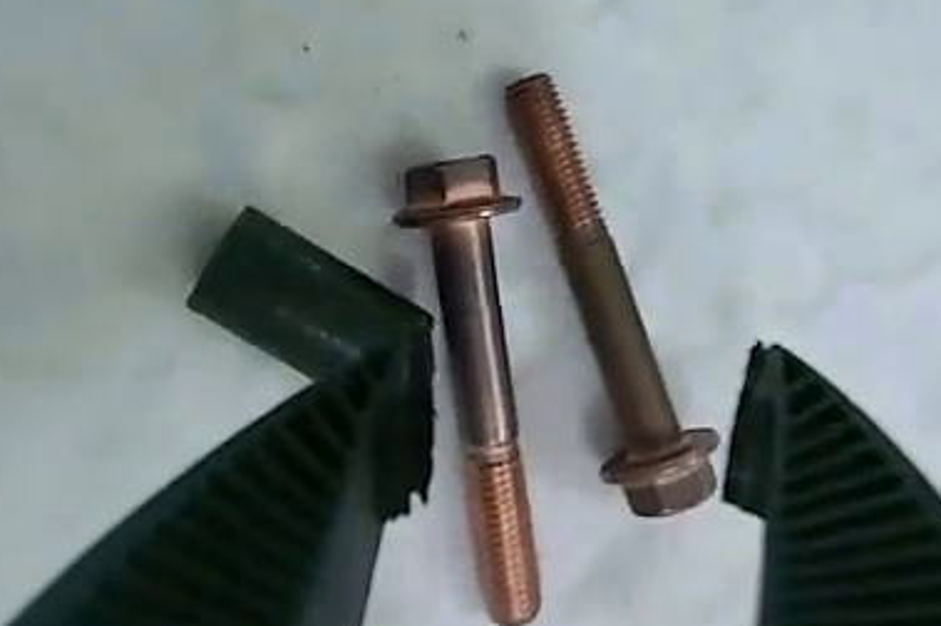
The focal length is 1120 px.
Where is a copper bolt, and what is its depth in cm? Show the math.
Location: (455, 197)
Opposite edges: (454, 163), (477, 570)
Apparent size = √((477 − 454)² + (570 − 163)²) = 408 px
Actual size ≈ 6.7 cm
Distance from the camera = focal length × actual size ÷ apparent size = 1120 × 6.7 ÷ 408 = 18.4 cm
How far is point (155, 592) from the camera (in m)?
0.09
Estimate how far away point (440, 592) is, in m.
0.19
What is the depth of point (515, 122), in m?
0.20
